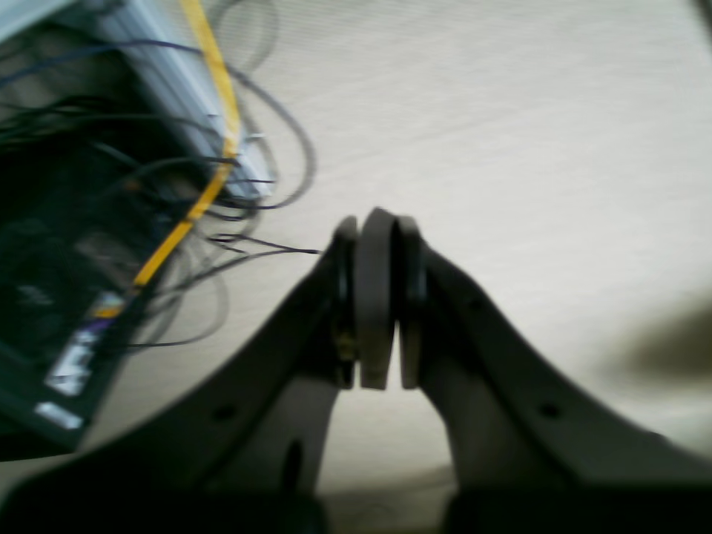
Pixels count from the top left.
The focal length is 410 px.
[request] Please give distance of point x=373, y=325 from point x=483, y=126. Answer in inches. Answer in JSON.
[reply] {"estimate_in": 10.7}
[request] Need the closer of point x=483, y=126 and point x=506, y=336 to the camera. Answer in JSON.
[reply] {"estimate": "point x=506, y=336"}
[request] distance from point x=465, y=313 to point x=594, y=246 in inches? Answer in JSON.
[reply] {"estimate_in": 14.4}
[request] Camera-wise, point x=543, y=110 or point x=594, y=246, which is closer? Answer in JSON.
[reply] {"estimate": "point x=543, y=110"}
[request] From the camera, how far is point x=357, y=68 in inches? Answer in JSON.
[reply] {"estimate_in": 11.6}
[request] Find the distance between point x=373, y=325 and the camera. Answer in inches. Answer in JSON.
[reply] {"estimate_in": 3.7}
